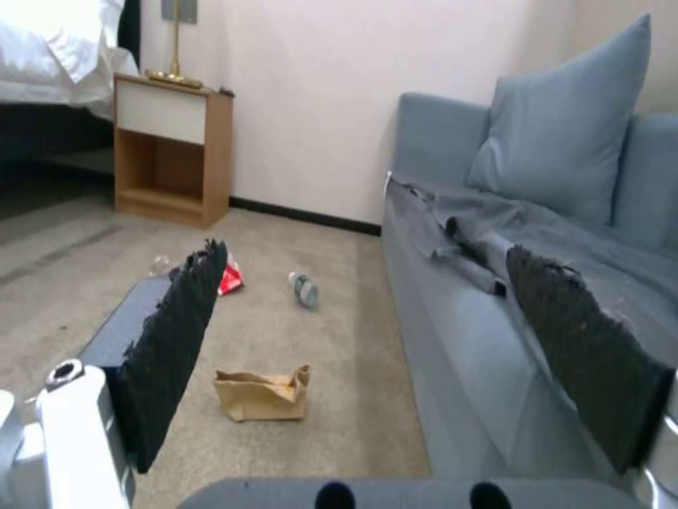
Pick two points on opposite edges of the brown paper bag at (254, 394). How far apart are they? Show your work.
Physical span ≈ 16.6 cm
Edge pixels: (219, 397), (306, 391)
Apparent span = √((306 - 219)² + (397 - 391)²) = 87 px
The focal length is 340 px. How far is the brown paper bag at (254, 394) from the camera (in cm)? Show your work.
Distance from the camera = focal length · physical span / apparent span = 340 · 16.6 / 87 = 64.9 cm
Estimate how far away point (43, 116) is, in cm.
117.3
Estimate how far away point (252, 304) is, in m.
1.045
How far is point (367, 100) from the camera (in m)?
1.755
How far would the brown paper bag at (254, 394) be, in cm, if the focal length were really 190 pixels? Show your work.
Distance from the camera = focal length · physical span / apparent span = 190 · 16.6 / 87 = 36.3 cm
